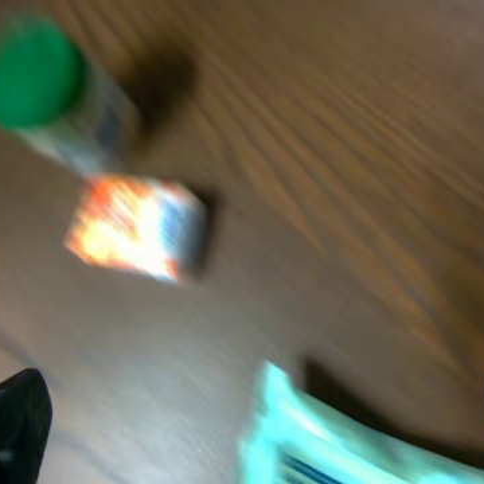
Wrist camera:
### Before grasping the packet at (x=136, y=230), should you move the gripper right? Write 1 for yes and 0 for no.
0

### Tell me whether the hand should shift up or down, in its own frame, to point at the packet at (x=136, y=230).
down

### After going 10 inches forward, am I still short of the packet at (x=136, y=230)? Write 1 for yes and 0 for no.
0

